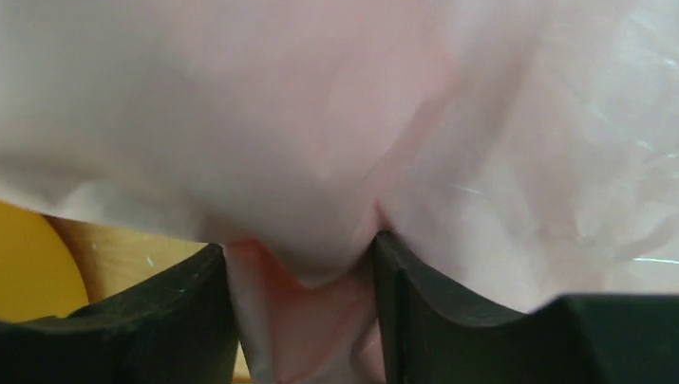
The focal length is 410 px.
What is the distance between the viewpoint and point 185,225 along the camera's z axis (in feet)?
0.50

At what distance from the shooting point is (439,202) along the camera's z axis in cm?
15.1

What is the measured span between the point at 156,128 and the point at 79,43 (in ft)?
0.12

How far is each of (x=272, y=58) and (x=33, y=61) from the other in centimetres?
8.4

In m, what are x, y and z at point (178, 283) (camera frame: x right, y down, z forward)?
(-0.036, 0.021, 0.091)

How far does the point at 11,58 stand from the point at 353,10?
120 millimetres

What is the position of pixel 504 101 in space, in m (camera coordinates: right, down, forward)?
(0.054, -0.030, 0.135)

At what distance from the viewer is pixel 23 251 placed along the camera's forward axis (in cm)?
14.2

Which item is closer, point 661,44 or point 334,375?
point 661,44

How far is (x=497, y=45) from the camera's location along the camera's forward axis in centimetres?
13.0

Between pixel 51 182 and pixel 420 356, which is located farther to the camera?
pixel 51 182

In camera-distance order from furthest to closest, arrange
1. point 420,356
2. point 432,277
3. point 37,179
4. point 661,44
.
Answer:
point 37,179 → point 661,44 → point 432,277 → point 420,356

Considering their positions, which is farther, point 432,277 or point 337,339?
point 337,339

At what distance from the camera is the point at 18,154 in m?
0.14

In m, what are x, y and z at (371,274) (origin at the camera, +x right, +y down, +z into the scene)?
(0.011, 0.029, 0.144)

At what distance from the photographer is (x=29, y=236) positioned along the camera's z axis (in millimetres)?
147

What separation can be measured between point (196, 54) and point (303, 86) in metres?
0.04

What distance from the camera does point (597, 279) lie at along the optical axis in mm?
147

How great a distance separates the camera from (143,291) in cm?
8.6

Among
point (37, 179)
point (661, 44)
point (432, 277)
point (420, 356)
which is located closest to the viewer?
point (420, 356)

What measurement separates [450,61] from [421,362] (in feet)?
0.32

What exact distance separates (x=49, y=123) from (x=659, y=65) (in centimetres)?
20.4

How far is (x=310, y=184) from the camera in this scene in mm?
148
